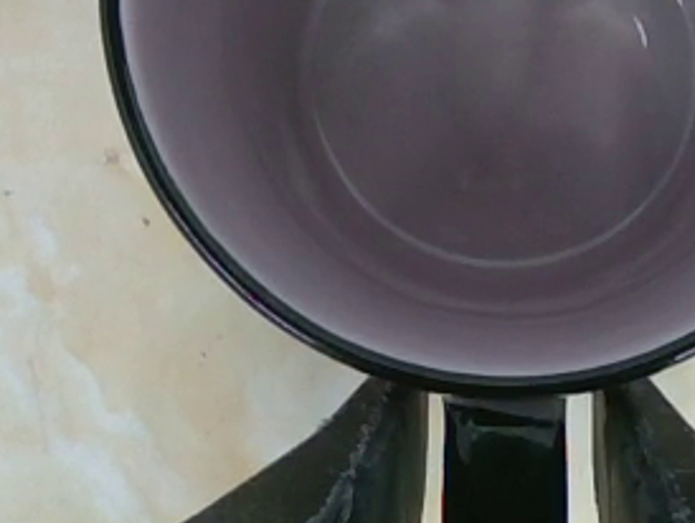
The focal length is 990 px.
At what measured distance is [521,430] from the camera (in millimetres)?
132

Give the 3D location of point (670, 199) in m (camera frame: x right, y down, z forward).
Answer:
(0.051, -0.010, 0.151)

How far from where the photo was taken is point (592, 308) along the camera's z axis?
0.131m

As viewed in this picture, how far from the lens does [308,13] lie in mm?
155

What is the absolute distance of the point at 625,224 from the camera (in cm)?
15.6

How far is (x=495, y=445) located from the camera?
0.435 feet

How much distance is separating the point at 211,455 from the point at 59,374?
0.035m

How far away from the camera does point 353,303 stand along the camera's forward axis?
0.414ft

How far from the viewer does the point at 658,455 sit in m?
0.098

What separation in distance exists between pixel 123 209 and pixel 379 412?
108 mm

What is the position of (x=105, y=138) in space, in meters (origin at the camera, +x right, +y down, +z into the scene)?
(-0.048, -0.025, 0.210)

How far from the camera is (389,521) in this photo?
4.08 inches

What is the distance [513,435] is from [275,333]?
0.275 ft

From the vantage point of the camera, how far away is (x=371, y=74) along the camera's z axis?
0.535ft

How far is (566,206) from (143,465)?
0.351 feet

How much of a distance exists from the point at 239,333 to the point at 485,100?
76mm

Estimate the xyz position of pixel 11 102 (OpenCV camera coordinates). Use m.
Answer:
(-0.067, -0.032, 0.212)

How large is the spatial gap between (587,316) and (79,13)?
0.131m
